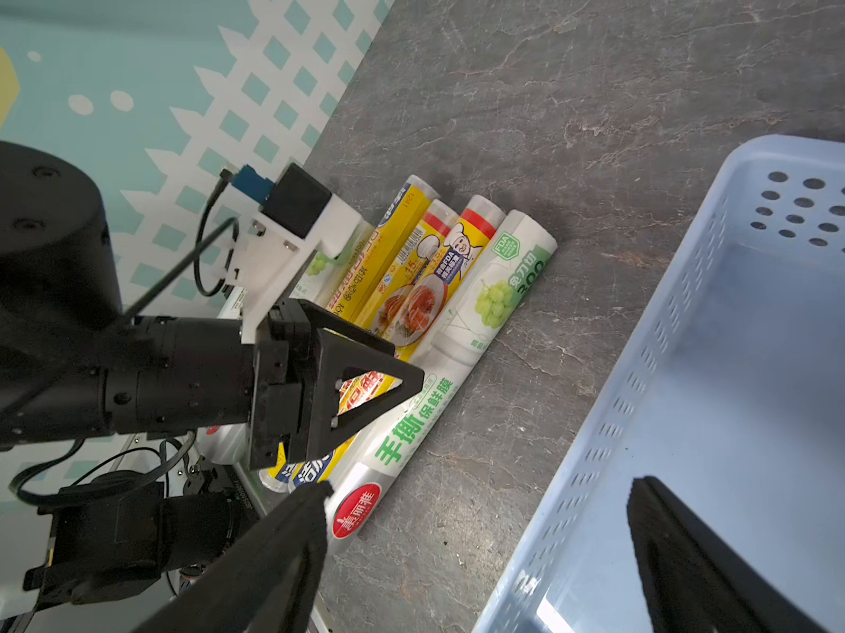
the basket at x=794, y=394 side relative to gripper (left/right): right
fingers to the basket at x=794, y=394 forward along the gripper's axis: 10cm
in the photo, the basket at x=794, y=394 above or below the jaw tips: above
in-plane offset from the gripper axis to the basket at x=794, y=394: right by 19cm, down by 5cm
